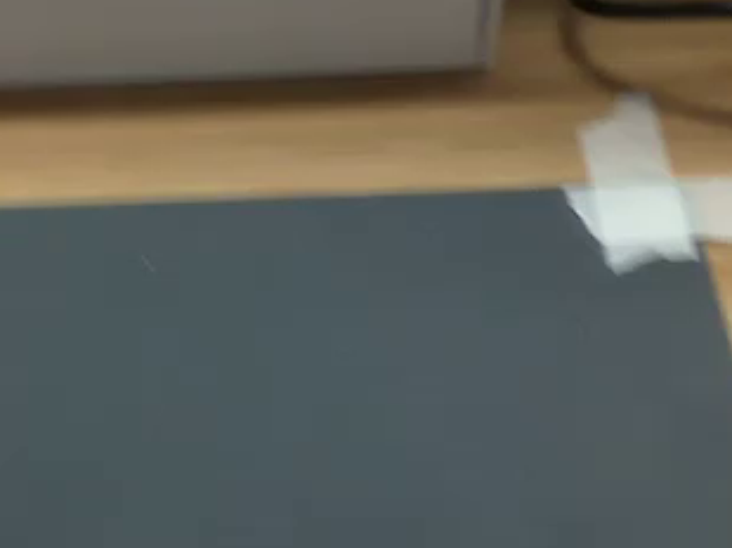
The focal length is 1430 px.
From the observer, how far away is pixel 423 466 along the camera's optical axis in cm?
45.3

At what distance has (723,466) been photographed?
45.5 centimetres

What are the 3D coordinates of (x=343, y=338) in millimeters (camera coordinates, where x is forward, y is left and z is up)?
(489, 8, -22)

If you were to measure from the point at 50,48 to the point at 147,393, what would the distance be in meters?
0.173

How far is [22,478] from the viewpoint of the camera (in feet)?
1.462

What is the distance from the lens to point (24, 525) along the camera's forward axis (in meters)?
0.433

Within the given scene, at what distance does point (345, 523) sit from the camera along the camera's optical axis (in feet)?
1.437

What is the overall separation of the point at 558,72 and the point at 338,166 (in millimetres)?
104

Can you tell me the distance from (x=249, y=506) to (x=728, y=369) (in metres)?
0.163

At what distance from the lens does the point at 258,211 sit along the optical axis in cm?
53.0

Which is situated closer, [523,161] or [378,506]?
[378,506]

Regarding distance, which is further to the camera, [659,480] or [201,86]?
[201,86]

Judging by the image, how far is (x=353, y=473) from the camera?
45.1 cm

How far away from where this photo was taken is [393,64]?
0.587 metres

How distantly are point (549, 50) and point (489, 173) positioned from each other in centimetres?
8.0

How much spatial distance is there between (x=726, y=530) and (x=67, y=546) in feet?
0.645

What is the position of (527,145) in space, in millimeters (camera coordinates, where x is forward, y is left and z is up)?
(558, -61, 49)

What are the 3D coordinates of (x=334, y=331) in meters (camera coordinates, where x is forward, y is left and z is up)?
(0.491, 0.011, -0.020)

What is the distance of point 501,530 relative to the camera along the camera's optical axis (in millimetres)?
437

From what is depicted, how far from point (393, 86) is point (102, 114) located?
11.7 centimetres

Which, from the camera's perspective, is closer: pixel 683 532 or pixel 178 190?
pixel 683 532
